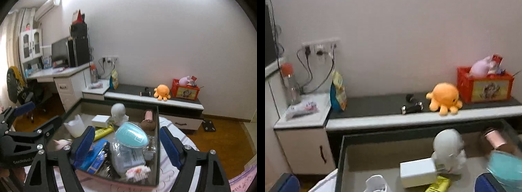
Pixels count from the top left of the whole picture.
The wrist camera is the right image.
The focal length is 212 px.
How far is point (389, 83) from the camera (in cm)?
134.9
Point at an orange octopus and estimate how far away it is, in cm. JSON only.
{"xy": [444, 97], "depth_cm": 108.6}
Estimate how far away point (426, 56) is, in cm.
127.3
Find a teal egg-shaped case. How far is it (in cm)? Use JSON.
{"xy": [511, 172], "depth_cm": 20.9}
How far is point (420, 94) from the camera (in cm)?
132.7
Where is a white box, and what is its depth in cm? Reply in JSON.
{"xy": [417, 172], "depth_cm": 29.1}
